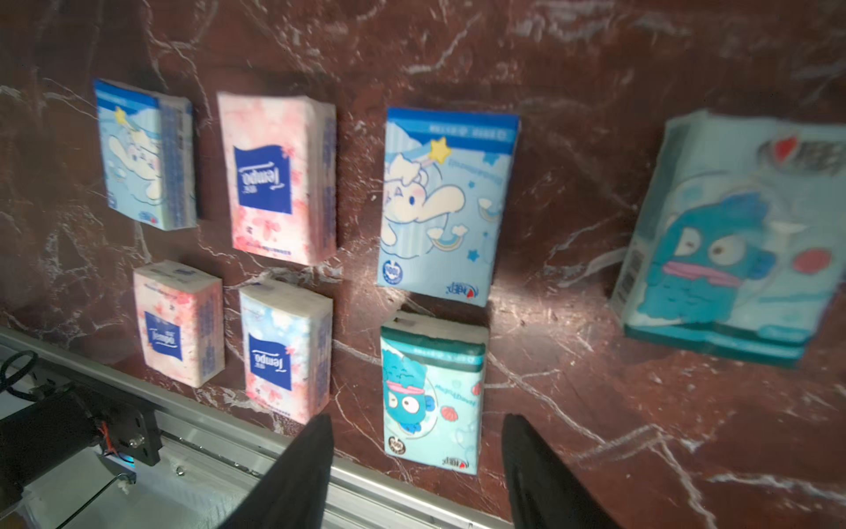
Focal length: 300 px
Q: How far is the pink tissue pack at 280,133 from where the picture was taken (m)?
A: Close to 0.136 m.
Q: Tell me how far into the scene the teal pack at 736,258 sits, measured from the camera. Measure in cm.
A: Maybe 9.4 cm.
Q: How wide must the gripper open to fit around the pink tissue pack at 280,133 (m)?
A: About 0.053 m.
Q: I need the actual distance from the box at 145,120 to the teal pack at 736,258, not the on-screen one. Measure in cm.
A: Roughly 27.0 cm.
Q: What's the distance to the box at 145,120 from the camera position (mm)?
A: Approximately 163 mm.
